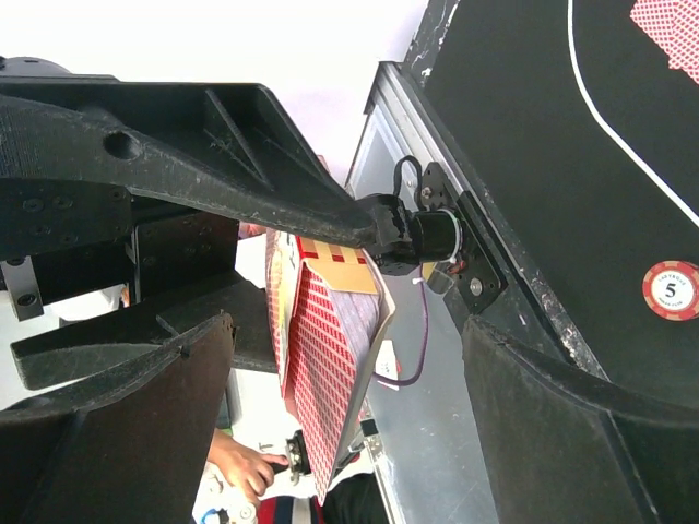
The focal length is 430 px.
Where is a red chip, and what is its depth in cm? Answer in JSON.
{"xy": [670, 289], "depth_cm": 28.4}
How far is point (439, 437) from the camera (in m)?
0.61
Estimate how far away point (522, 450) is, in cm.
9.6
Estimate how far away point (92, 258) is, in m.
0.17
